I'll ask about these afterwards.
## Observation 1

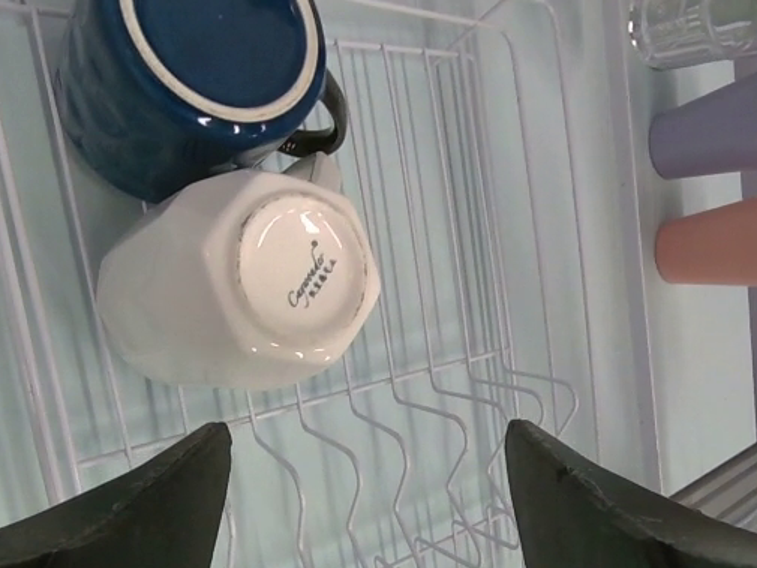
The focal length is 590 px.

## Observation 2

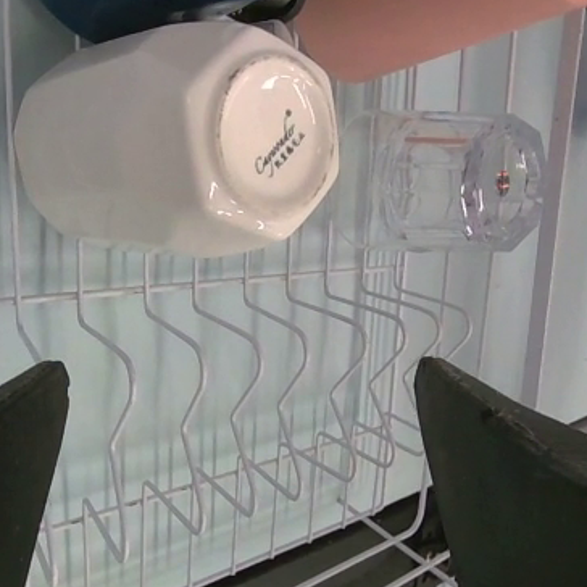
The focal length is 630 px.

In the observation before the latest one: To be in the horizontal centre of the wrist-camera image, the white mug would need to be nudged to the right.
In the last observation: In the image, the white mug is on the left.
